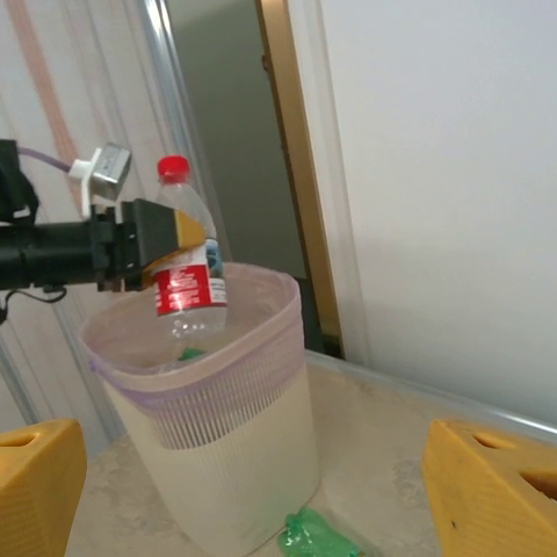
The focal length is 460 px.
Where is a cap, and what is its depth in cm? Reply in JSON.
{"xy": [174, 168], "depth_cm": 44.3}
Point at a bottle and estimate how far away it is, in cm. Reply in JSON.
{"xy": [189, 283], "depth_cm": 41.1}
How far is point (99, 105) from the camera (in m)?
0.810
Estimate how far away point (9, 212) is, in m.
0.362
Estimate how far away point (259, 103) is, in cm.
257.7
